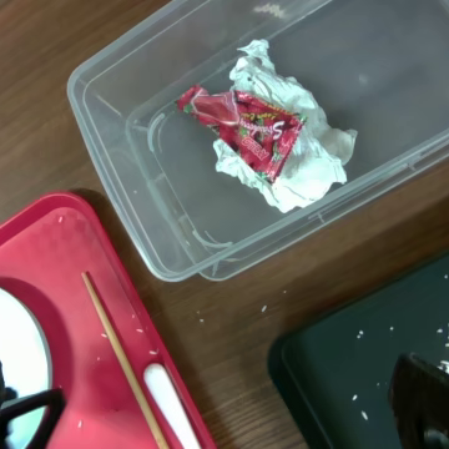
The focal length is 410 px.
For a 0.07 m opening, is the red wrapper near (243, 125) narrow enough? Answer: yes
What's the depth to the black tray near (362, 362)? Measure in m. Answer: About 0.327 m from the camera.
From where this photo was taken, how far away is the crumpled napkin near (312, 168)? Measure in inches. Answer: 12.4 in.
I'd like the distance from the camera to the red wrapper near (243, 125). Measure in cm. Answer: 33.8 cm or so.
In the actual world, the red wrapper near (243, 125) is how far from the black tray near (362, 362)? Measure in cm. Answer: About 21.7 cm.
